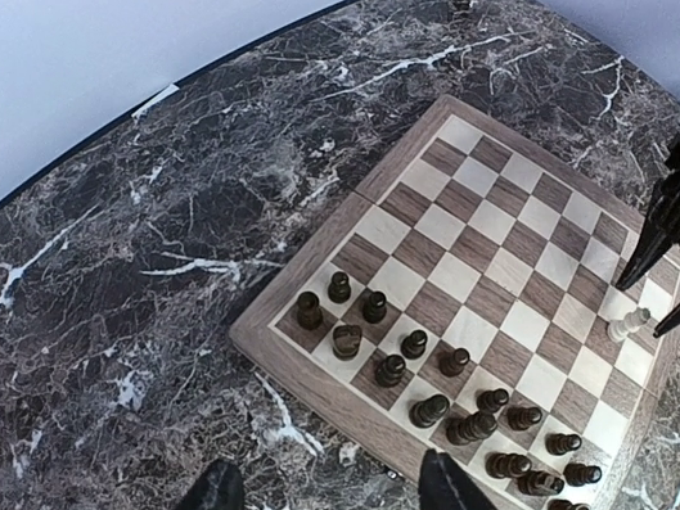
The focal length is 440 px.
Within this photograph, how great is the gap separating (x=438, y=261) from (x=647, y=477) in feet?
0.803

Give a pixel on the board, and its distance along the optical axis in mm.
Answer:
(489,229), 321 mm

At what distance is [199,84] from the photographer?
0.425 meters

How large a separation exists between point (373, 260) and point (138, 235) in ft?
0.638

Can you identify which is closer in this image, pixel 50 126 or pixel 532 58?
pixel 50 126

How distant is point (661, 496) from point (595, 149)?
338 mm

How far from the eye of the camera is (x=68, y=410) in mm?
271

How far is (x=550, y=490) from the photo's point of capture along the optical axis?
0.207m

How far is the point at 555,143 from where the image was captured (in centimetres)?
40.3

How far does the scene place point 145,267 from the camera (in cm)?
32.8

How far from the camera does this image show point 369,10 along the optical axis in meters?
0.499

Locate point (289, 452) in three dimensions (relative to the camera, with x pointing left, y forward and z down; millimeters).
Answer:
(32, 270, 130)

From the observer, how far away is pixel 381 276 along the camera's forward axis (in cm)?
30.2

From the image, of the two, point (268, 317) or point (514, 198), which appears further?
point (514, 198)

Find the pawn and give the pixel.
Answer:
(626, 326)

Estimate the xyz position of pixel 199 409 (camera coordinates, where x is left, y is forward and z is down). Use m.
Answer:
(0.095, 0.280, 0.106)

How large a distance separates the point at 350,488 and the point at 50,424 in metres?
0.224

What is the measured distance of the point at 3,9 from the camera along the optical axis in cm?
25.2

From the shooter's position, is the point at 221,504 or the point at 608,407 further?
the point at 608,407
